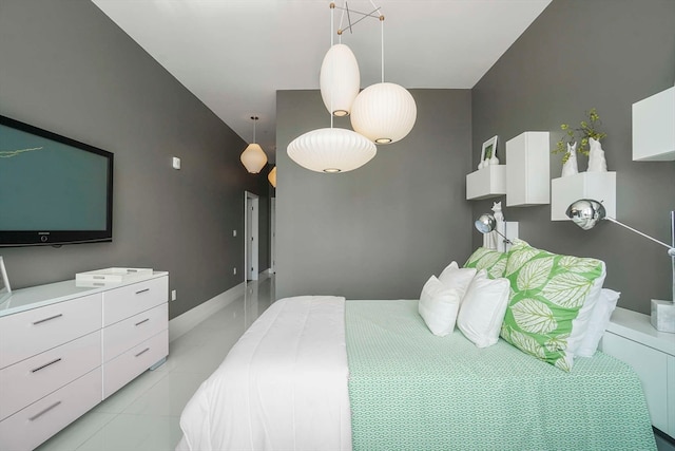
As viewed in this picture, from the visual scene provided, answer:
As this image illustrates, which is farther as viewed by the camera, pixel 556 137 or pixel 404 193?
pixel 404 193

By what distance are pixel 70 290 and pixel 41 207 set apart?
1.82 ft

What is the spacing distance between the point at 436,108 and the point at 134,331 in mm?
3750

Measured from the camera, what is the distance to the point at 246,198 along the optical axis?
579cm

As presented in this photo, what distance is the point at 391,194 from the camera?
11.5ft

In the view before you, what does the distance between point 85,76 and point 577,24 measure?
352cm

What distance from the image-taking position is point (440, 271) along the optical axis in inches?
136

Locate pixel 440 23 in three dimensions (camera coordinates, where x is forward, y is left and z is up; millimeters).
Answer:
(2379, -844, 1654)

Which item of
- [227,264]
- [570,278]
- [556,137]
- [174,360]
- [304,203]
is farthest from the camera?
[227,264]

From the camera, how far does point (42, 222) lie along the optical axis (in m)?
1.81

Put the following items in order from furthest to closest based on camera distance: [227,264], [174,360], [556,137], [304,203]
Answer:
[227,264] > [304,203] > [174,360] > [556,137]

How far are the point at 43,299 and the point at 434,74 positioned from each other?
3.72m

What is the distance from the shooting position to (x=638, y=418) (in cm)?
119

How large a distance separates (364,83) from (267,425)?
332 centimetres

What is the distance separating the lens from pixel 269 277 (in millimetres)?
7203

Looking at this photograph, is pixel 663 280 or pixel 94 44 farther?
pixel 94 44

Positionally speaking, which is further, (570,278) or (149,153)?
(149,153)

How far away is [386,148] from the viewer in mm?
3506

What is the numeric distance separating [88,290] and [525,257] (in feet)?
8.60

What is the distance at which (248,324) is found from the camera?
3.66m

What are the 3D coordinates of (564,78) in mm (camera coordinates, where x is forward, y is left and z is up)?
(2057, -1613, 1040)

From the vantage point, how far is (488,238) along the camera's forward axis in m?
2.81

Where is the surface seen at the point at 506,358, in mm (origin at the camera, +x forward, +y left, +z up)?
(1358, -794, -623)
